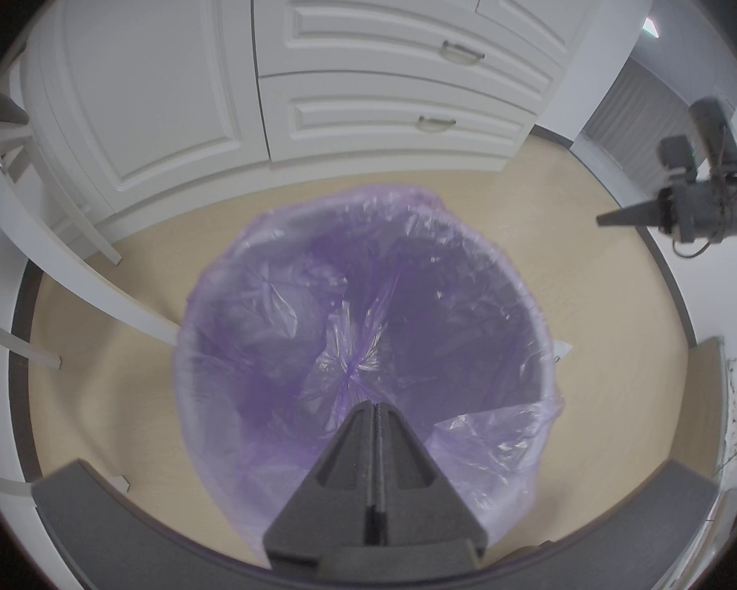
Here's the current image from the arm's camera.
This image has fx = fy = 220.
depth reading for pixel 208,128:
282 mm
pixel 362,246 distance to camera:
171 mm
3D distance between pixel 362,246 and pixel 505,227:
557 mm
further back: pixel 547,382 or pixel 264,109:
Pixel 264,109
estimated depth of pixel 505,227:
533 mm
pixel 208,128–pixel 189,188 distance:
154 mm
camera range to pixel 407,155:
520 mm
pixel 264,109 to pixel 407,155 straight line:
374 mm
